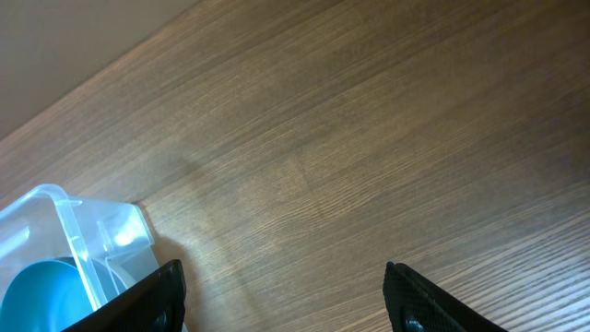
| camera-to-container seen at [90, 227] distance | 33.3 centimeters. |
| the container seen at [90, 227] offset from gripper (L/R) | Left by 22.8 centimeters. |
